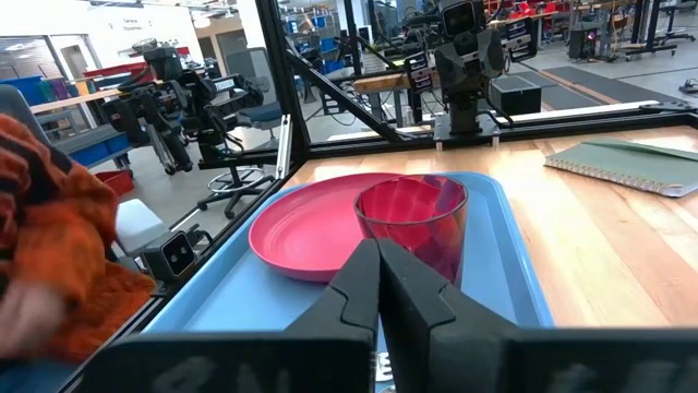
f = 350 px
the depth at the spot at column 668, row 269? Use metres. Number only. 0.314
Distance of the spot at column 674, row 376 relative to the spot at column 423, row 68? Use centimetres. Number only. 56.3
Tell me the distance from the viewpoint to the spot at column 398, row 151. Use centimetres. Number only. 76.2
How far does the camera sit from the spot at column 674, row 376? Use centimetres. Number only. 3.4
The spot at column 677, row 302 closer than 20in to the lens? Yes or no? yes
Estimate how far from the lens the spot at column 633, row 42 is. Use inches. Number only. 186.4
